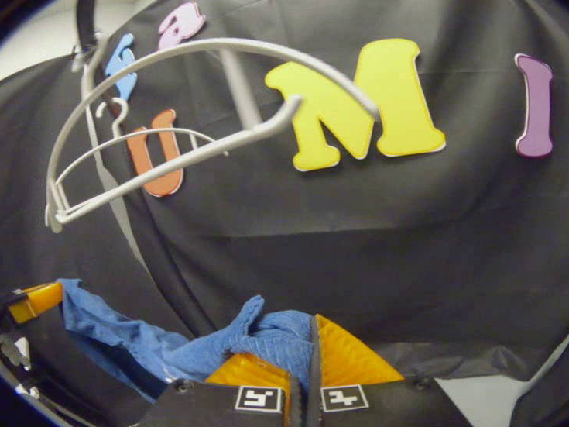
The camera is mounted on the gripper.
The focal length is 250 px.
(1) Say whether the spot at pixel (142, 70) is located less than 1500mm from the camera that shot this. Write 1 for yes and 0 for no.
Solution: 1
(2) Which is further into the scene, the spot at pixel (406, 98) or the spot at pixel (186, 182)?
Solution: the spot at pixel (186, 182)
(3) Distance between the spot at pixel (142, 70) and the spot at pixel (128, 304) please
Report lengths in millimeters.
Solution: 1074mm
(4) Work out whether the spot at pixel (459, 217) or the spot at pixel (128, 304) is the more distant one.
Solution: the spot at pixel (128, 304)
(5) The spot at pixel (396, 193) vs the spot at pixel (147, 247): is the first one farther from the camera? Write 1 for yes and 0 for no.
Solution: 0
